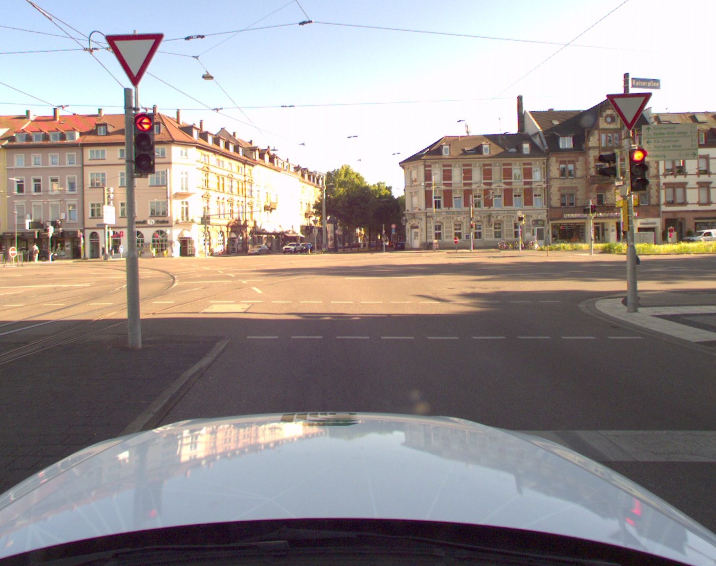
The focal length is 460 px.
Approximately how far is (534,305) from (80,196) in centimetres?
5947

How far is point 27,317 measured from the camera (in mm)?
8607

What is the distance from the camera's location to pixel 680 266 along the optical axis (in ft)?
70.3

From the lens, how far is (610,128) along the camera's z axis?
58443 millimetres

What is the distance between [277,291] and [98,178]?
174 ft

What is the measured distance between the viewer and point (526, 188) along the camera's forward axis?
58926 millimetres

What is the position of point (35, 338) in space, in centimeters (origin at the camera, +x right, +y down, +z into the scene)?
(-490, 83, 664)

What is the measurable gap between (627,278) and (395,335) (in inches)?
486

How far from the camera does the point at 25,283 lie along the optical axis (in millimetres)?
16019

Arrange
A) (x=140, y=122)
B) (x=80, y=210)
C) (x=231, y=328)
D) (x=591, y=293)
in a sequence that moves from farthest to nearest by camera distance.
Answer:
(x=80, y=210), (x=591, y=293), (x=231, y=328), (x=140, y=122)

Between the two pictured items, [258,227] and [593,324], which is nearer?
[593,324]

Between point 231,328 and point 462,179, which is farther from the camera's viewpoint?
point 462,179

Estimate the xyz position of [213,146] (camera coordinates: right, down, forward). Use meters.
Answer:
(-19.93, -18.36, 60.04)

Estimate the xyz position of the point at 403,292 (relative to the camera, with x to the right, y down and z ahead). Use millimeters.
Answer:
(1151, 210, 12770)

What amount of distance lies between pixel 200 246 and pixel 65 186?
60.0 feet

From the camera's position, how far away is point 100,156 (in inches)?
2132

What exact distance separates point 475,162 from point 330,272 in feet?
144

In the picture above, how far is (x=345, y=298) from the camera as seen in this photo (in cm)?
1143

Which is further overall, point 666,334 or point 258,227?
point 258,227

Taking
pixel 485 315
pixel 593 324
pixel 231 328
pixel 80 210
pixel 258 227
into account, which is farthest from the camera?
pixel 258 227

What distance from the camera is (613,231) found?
196 ft

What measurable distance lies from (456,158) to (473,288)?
46916 millimetres

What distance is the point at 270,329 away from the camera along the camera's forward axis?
24.9 feet
